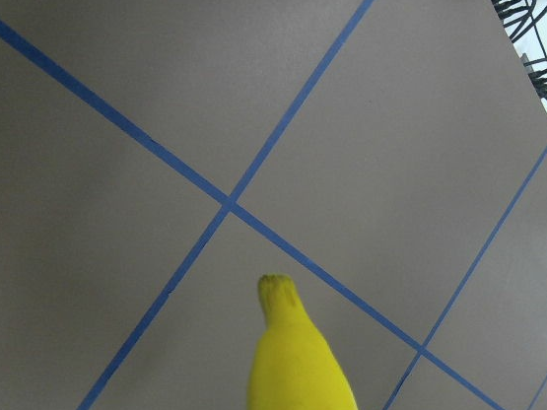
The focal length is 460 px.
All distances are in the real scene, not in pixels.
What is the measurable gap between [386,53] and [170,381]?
0.418 meters

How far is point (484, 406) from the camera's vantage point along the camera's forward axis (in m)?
0.781

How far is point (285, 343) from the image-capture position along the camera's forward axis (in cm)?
13.9

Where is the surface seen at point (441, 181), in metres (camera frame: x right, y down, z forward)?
(0.220, -0.030, 0.599)

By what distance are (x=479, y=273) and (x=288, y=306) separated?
2.029 ft

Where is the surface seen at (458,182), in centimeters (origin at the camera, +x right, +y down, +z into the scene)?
(25.1, -3.0, 61.8)

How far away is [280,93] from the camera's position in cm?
45.3

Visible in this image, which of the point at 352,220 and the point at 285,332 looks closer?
the point at 285,332

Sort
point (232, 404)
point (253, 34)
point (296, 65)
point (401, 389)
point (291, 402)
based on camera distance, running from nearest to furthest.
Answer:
point (291, 402), point (253, 34), point (296, 65), point (232, 404), point (401, 389)

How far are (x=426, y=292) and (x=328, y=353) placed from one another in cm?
53.5

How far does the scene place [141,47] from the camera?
1.246ft

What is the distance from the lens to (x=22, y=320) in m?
0.376

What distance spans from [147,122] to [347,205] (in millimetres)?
245

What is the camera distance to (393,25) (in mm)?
505

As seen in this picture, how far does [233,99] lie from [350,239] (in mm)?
220

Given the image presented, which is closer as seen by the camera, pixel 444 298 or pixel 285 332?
pixel 285 332

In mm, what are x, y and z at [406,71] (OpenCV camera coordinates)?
(153, -153, 528)

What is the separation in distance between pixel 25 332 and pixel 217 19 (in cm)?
31.3

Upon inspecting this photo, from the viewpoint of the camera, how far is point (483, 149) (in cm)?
62.9

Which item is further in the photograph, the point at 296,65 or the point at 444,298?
the point at 444,298

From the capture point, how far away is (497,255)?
2.300 ft

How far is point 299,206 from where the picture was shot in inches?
19.39

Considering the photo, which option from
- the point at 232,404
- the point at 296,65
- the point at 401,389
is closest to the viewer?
the point at 296,65
